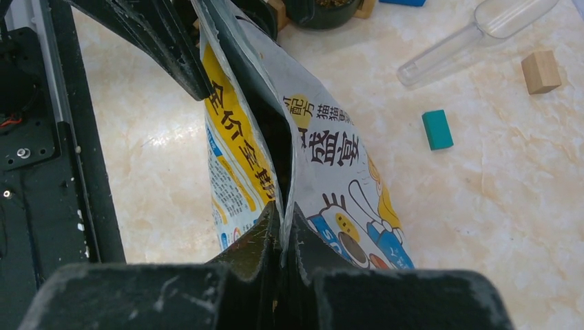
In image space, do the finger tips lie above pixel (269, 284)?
yes
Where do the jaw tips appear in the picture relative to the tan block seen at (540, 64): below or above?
below
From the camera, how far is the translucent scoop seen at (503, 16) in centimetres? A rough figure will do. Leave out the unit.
39
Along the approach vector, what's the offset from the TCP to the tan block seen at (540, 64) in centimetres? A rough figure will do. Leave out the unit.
27
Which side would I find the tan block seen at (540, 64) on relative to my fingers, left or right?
right
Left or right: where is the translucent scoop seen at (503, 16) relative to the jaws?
right
